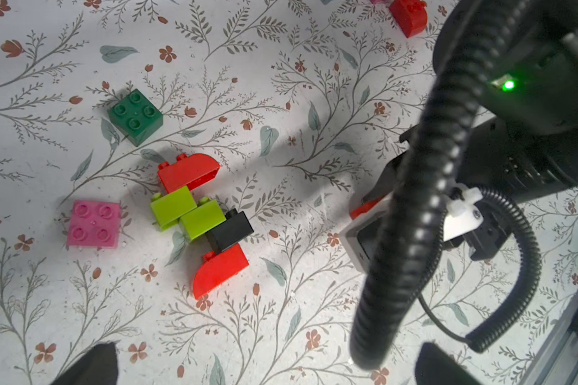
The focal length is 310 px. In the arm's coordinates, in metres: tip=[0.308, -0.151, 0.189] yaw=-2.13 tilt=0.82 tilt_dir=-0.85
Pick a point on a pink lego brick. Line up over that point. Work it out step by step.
Pink lego brick: at (95, 216)
Spot straight below the gripper: (201, 313)
Gap right in the image ~ -0.084 m
Gap up in the image ~ 0.067 m
Image right, in the arm's axes = (cos(yaw), sin(yaw)) = (cos(-2.13), sin(-2.13)) = (-0.531, -0.848)
Image up, in the arm's axes = (-sin(yaw), cos(yaw)) = (0.848, -0.531)
Move = gap right * image right + gap up * image up = -0.084 * (-0.531, -0.848) + 0.067 * (0.848, -0.531) = (0.101, 0.036) m
Target = tip + move = (0.308, -0.151) + (0.101, 0.036) = (0.409, -0.115) m
Distance to move = sqrt(0.101**2 + 0.036**2) = 0.107 m
Lined up before moving (within 0.02 m)? 0.107 >= 0.02, so no
